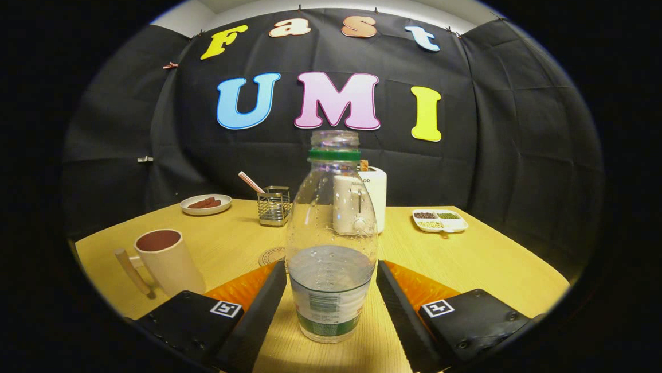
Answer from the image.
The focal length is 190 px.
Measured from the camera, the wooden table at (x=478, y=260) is 26.1 cm away.
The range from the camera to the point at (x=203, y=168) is 76.6 cm.
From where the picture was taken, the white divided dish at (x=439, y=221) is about 45.1 cm away.
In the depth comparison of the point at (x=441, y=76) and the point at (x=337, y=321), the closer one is the point at (x=337, y=321).
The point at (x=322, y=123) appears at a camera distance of 68.4 cm.
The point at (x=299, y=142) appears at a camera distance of 70.0 cm.
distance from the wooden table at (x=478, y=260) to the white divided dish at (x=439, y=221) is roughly 20.0 cm
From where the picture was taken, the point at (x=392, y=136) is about 68.8 cm away.
